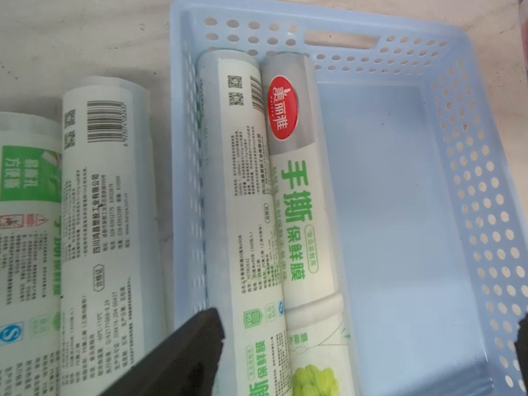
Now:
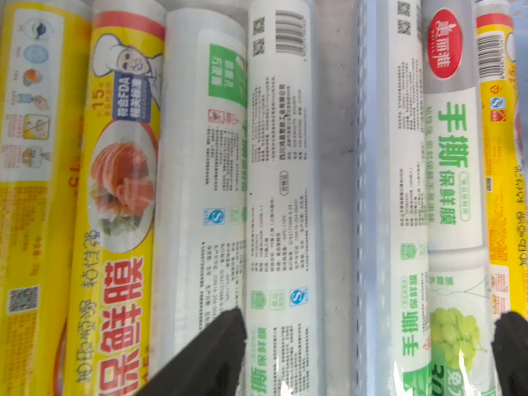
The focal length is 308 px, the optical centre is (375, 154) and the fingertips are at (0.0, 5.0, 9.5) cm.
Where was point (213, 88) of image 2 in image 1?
[7, 192]
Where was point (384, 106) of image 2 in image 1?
[218, 176]
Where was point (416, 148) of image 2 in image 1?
[257, 211]
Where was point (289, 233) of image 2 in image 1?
[107, 331]
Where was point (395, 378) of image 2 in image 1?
out of view
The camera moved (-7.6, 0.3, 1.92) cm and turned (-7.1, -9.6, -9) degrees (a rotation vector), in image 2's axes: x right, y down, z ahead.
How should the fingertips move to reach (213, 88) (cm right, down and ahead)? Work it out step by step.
In image 1: (7, 192)
Lens distortion: small
Corrected for the turn = (7, 192) rotated by (7.1, 9.6, 9) degrees = (113, 105)
Parallax in x = 113 - 213 = -100 px
Pixels from centre = 113 - 375 = -262 px
Depth = (focal length × move right - pixels from centre × move ahead) / parallax = (308 × (-7.6) - (-262) × 1.92) / (-100) = (-2340.8 - (-503.04)) / (-100) = -1837.76 / (-100) = 18.4 cm
Right of the camera ≈ -9.7 cm
Down from the camera ≈ -3.7 cm
Offset = (right, down, depth) - fingertips = (-9.7, -3.7, 18.4) - (0.0, 5.0, 9.5) = (-9.7, -8.7, 8.9) cm
Between the fingers? no
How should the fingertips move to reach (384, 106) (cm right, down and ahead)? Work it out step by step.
In image 1: (218, 176)
Lens distortion: small
Corrected for the turn = (218, 176) rotated by (7.1, 9.6, 9) degrees = (279, 118)
Parallax in x = 279 - 384 = -105 px
Pixels from centre = 279 - 375 = -96 px
Depth = (focal length × move right - pixels from centre × move ahead) / parallax = (308 × (-7.6) - (-96) × 1.92) / (-105) = (-2340.8 - (-184.32)) / (-105) = -2156.48 / (-105) = 20.5 cm
Right of the camera ≈ 0.6 cm
Down from the camera ≈ -3.0 cm
Offset = (right, down, depth) - fingertips = (0.6, -3.0, 20.5) - (0.0, 5.0, 9.5) = (0.6, -8.0, 11.0) cm
Between the fingers? no
